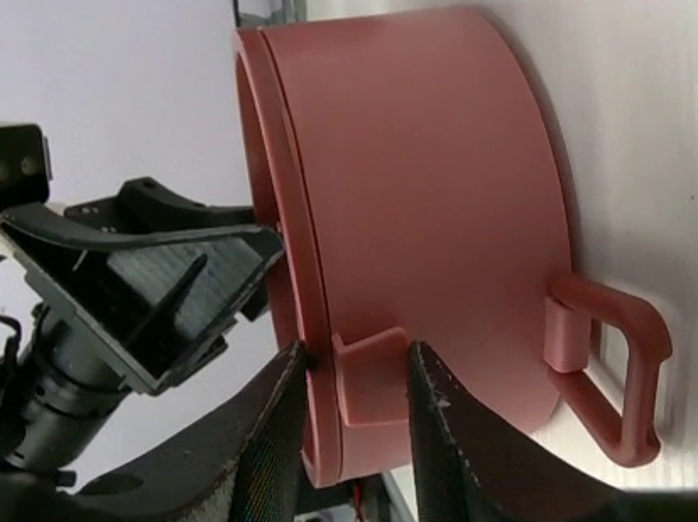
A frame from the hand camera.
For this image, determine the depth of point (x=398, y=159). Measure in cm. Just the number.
15.6
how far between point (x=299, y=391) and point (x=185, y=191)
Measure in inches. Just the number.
27.9
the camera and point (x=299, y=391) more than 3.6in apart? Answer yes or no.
yes
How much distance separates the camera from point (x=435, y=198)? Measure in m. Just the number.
0.155
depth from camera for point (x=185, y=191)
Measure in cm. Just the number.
80.4
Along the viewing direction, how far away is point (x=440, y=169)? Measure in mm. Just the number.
157
